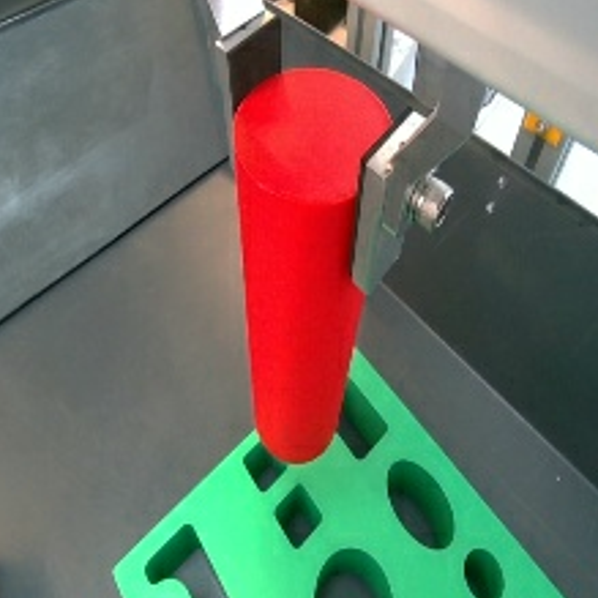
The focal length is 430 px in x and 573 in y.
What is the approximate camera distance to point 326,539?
0.305 metres

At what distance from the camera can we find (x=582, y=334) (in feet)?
1.120

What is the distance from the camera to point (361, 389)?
1.186ft

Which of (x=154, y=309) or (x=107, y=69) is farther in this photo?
(x=107, y=69)

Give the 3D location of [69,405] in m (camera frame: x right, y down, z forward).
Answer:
(-0.223, 0.078, 0.406)

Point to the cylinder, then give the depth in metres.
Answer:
[296,326], 0.159 metres

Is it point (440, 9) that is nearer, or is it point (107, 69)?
point (440, 9)

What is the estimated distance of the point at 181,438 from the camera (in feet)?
1.287

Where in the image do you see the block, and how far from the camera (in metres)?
(356, 558), 0.313 metres

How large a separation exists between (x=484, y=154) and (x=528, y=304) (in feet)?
0.338

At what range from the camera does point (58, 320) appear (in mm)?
453

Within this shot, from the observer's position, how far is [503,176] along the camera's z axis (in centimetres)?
34.8

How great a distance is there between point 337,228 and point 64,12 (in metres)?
0.504

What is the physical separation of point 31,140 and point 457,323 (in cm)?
48.1

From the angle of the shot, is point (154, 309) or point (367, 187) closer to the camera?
point (367, 187)

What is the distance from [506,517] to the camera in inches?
14.23

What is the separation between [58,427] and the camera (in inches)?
15.57

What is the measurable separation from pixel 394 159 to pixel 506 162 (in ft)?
0.906

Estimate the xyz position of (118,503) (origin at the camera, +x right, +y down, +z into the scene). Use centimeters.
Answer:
(-15.6, 13.3, 36.3)
